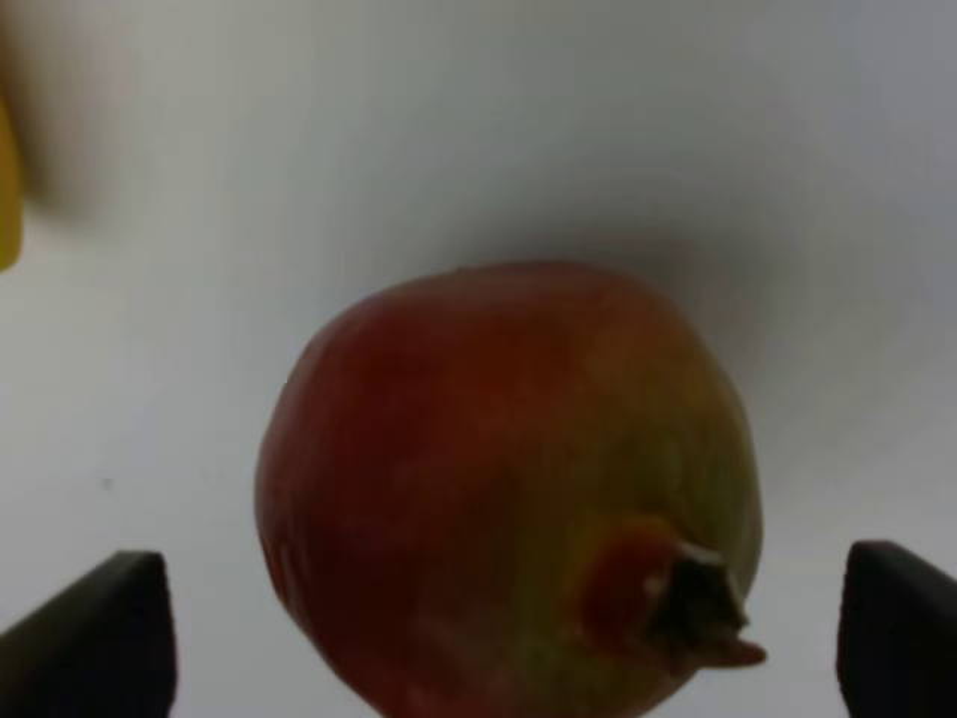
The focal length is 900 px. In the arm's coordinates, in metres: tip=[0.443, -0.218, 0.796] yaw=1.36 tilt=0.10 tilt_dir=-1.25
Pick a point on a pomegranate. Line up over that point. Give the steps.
Pomegranate: at (509, 479)
Where the gripper would land: (510, 596)
Error right in the picture ~ 0.000 m
Error up in the picture ~ 0.020 m
Picture right, in the arm's axes = (cos(yaw), sin(yaw)) = (cos(1.36), sin(1.36)) = (0.209, 0.978)
Picture up, in the arm's axes = (-sin(yaw), cos(yaw)) = (-0.978, 0.209)
Move = error right * picture right + error up * picture up = 0.000 * (0.209, 0.978) + 0.020 * (-0.978, 0.209) = (-0.020, 0.004) m
Goal = tip + move = (0.443, -0.218) + (-0.020, 0.004) = (0.423, -0.214) m
Length of the move = sqrt((-0.020)**2 + 0.004**2) = 0.02040 m
Lined up to begin with (within 0.02 m)? 0.02040 >= 0.02, so no
